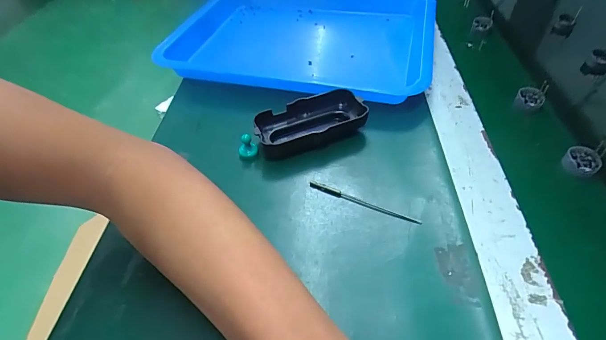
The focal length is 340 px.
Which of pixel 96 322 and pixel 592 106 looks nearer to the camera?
pixel 96 322

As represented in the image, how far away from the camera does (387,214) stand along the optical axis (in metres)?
0.281

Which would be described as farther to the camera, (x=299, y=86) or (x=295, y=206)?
(x=299, y=86)

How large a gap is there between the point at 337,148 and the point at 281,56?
0.316 meters

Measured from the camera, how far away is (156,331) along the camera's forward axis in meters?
0.227

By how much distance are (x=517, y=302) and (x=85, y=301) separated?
301 millimetres

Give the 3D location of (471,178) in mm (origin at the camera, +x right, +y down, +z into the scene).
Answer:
(150, 7, 303)

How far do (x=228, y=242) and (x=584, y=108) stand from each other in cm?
120.5

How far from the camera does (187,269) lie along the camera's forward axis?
19.6cm

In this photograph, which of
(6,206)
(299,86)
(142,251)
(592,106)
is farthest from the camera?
(6,206)

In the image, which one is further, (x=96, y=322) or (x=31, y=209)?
(x=31, y=209)

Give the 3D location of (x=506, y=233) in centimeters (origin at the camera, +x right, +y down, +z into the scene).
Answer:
(15.8, 4.9, 26.4)

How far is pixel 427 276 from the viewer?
0.787 ft

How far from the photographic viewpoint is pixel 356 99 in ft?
1.172

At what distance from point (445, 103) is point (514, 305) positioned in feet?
0.741

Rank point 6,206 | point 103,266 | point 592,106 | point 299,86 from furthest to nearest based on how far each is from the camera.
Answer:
point 6,206, point 592,106, point 299,86, point 103,266

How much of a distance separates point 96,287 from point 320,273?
16.8 cm

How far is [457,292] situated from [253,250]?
14.0 cm

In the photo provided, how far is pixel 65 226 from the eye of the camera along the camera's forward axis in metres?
1.288

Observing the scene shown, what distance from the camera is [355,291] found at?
23.8 cm

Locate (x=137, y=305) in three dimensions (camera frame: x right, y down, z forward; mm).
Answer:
(-118, 96, 242)

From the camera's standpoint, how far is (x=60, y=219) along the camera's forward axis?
127.7 cm

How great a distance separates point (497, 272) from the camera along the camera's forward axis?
0.242 meters
